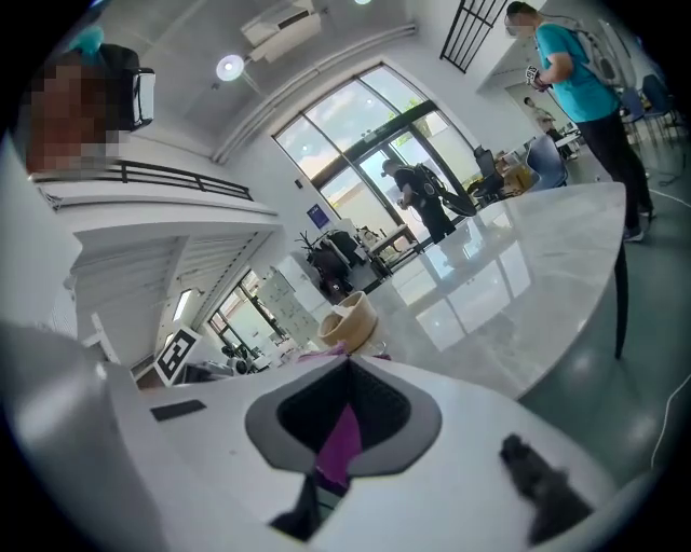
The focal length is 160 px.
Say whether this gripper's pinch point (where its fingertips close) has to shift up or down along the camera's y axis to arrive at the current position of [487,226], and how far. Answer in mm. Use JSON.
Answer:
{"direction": "up", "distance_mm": 238}

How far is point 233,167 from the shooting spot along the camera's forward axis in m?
3.174

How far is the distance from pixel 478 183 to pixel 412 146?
1.609 metres

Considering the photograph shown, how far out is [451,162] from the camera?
110.55 inches

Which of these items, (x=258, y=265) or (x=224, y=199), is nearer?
(x=224, y=199)

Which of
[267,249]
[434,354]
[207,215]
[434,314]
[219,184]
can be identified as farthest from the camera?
[267,249]

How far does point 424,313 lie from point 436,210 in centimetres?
183.8

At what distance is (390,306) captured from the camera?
533 millimetres

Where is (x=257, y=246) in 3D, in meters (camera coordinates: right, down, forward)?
(-2.135, -0.701, 3.479)

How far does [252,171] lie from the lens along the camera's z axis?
316.4 cm

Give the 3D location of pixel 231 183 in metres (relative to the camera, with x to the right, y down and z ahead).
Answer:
(-2.558, -2.019, 2.818)

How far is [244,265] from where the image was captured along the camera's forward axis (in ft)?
12.149

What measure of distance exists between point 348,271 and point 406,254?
108.6cm

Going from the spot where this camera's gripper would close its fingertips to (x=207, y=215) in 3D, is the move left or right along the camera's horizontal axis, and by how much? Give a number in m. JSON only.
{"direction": "left", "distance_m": 1.821}

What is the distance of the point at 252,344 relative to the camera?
4526 mm

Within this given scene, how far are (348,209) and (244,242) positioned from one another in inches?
96.84

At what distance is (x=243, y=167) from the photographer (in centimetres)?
315.6

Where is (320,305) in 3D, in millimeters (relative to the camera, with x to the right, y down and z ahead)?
(-565, 571, 3114)

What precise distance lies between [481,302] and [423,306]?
15.0 cm

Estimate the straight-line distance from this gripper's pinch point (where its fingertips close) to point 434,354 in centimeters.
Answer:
23.0

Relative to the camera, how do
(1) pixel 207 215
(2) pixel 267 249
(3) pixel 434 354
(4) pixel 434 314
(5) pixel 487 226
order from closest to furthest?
1. (3) pixel 434 354
2. (4) pixel 434 314
3. (5) pixel 487 226
4. (1) pixel 207 215
5. (2) pixel 267 249

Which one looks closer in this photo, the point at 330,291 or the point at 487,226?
the point at 487,226

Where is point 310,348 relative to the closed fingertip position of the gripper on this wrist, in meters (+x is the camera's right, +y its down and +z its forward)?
(-0.166, 0.270, 0.576)

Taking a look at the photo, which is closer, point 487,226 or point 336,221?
point 487,226

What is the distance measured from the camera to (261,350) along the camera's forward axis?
402.5 centimetres

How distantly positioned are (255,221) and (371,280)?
8.074ft

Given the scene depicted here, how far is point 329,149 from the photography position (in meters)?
3.110
